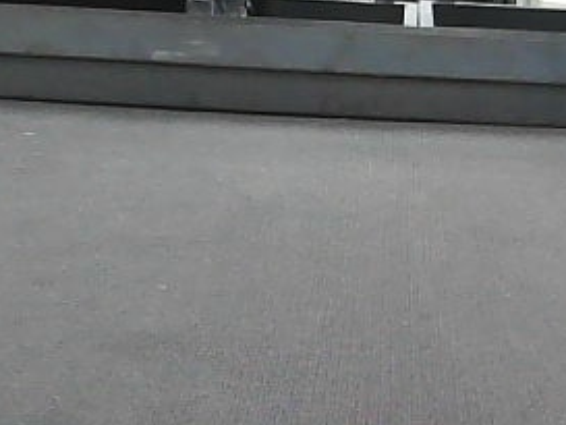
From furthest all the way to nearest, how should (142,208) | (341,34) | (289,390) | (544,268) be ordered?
(341,34) → (142,208) → (544,268) → (289,390)

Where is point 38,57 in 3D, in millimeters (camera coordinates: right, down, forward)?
(-232, -149, 1031)

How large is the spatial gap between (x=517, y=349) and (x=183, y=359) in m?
0.167

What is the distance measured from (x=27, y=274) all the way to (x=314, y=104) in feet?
1.504

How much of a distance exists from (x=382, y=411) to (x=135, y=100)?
2.123 ft

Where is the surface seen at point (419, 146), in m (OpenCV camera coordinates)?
(0.123, -0.060, 0.922)

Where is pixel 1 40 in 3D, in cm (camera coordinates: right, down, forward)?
(-26.4, -16.3, 102.3)

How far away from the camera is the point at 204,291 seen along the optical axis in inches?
23.19

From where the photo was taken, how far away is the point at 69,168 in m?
0.823

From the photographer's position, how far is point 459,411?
45.5cm

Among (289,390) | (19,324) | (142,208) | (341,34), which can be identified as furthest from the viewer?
(341,34)

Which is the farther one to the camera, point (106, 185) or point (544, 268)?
point (106, 185)

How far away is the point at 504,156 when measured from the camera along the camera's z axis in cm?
88.3

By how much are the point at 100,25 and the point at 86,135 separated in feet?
0.424

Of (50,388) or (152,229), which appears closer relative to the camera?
(50,388)

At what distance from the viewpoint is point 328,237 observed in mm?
675

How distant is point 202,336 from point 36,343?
0.080 metres

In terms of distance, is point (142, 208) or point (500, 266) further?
point (142, 208)

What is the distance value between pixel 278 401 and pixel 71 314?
14.9cm

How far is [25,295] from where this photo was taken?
1.915 ft

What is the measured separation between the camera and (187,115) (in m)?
1.035

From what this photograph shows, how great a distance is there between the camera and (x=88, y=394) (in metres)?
0.474

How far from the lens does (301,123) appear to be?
101.4 centimetres
